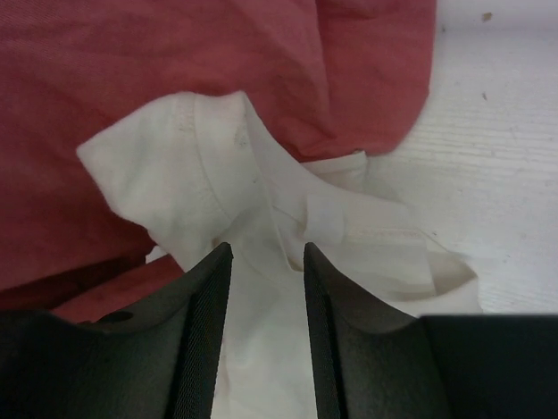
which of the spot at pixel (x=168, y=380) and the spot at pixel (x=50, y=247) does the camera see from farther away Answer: the spot at pixel (x=50, y=247)
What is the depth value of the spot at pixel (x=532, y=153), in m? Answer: 0.21 m
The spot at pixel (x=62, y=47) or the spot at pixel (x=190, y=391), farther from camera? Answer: the spot at pixel (x=62, y=47)
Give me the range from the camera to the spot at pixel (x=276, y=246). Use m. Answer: 0.18 m
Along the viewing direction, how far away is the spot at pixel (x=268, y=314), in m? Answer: 0.20 m
